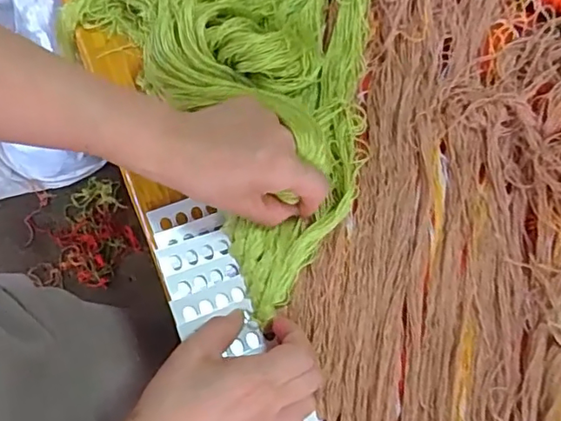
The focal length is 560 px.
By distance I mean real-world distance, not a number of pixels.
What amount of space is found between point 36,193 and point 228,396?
0.848m

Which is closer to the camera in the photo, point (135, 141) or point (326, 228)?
point (135, 141)

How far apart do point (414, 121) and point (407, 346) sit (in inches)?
7.08

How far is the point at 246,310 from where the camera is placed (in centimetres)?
42.4

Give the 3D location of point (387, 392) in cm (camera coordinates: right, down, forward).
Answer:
(7.5, 13.2, 41.3)

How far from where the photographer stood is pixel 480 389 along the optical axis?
0.421 meters

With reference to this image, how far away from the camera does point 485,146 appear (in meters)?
0.476

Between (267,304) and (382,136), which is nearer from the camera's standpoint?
(267,304)

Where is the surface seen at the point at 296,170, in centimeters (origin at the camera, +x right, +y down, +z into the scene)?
(0.9, -2.7, 39.6)

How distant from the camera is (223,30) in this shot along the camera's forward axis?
0.448 metres

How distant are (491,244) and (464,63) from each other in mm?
149

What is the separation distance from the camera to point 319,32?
0.518 m

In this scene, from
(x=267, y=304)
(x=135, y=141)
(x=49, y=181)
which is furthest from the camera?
(x=49, y=181)

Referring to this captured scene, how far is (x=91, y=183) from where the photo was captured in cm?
108.0

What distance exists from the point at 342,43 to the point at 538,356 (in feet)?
0.949

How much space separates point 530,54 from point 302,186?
0.722ft

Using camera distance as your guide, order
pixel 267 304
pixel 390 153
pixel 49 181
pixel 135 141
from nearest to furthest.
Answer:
1. pixel 135 141
2. pixel 267 304
3. pixel 390 153
4. pixel 49 181

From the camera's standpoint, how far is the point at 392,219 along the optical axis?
1.489 ft

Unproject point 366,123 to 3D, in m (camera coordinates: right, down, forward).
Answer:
(0.068, -0.071, 0.484)

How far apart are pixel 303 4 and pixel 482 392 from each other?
0.350m

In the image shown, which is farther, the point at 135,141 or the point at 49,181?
the point at 49,181

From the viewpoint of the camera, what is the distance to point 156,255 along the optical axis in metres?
0.426

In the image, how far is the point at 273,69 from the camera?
1.495 ft
